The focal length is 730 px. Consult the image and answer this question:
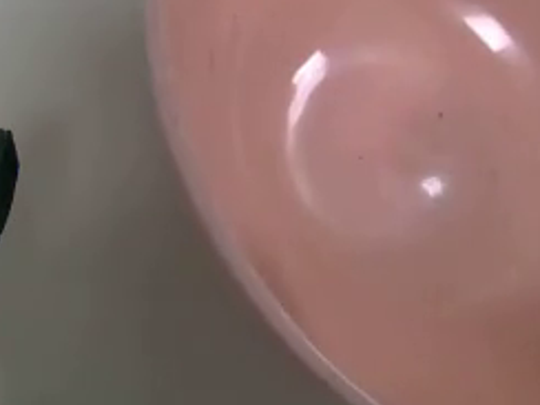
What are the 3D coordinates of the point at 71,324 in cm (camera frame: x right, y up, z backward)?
(-4.9, -3.0, -17.6)

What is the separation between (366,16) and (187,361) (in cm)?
10.3

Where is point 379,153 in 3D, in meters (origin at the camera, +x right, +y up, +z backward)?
(0.029, 0.013, -0.196)

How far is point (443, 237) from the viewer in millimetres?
194

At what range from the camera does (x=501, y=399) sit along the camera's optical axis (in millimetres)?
150

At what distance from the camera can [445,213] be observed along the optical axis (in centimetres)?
19.6

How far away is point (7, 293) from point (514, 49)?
0.488 ft

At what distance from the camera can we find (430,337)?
0.569 ft

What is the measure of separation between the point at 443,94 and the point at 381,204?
1.44 inches

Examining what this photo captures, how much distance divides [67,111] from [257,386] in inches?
3.44

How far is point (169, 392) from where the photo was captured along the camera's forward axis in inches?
6.97

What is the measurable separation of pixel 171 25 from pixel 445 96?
9.5cm

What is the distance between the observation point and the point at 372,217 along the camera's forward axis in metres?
0.191

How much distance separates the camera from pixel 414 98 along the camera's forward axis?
0.656 feet

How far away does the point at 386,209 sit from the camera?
7.60 inches

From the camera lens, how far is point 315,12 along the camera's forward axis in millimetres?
190

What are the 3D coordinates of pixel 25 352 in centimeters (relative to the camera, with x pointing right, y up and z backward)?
(-5.9, -3.6, -17.1)
